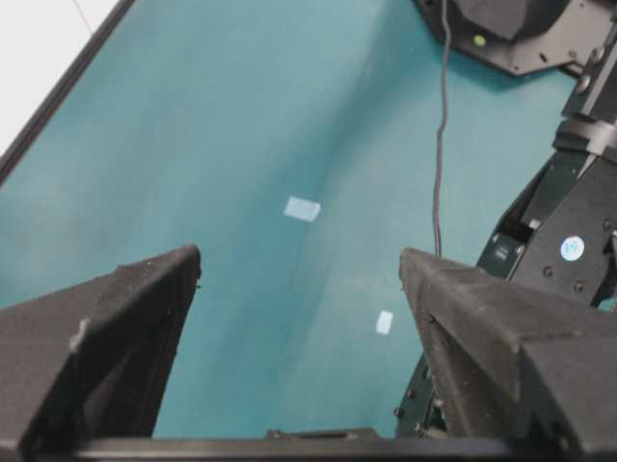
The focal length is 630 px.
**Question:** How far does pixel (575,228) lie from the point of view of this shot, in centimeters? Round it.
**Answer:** 28cm

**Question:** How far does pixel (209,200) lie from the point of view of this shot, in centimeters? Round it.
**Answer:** 51cm

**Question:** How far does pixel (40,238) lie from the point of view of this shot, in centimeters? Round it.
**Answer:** 46cm

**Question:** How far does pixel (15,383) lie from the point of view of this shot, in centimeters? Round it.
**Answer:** 8cm

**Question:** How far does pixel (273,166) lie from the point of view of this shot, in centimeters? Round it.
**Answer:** 54cm

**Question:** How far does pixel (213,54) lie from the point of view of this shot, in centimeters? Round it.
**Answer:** 57cm

